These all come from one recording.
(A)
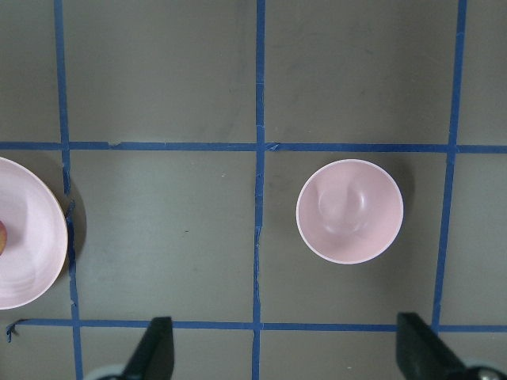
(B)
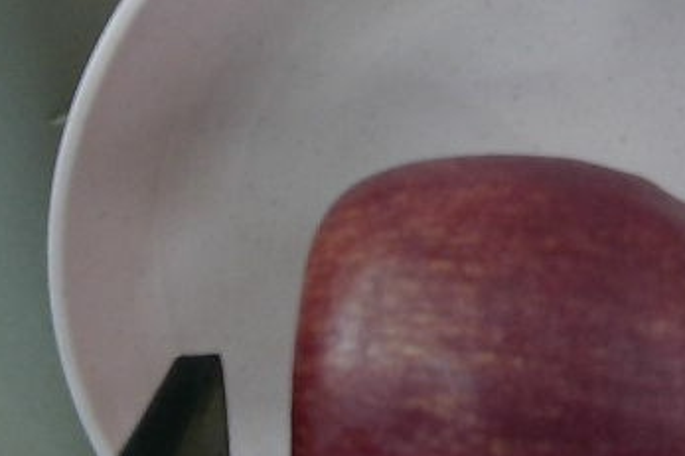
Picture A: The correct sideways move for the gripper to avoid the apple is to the right.
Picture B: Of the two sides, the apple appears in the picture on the right.
